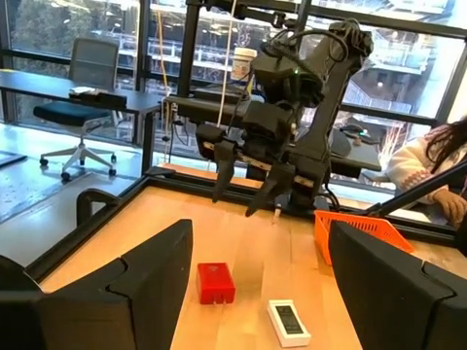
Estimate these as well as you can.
### How wide is the red block at <215, 282> from the gripper's point of view?
48 mm

### What's the camera depth reading for the red block at <215, 282>?
433 mm

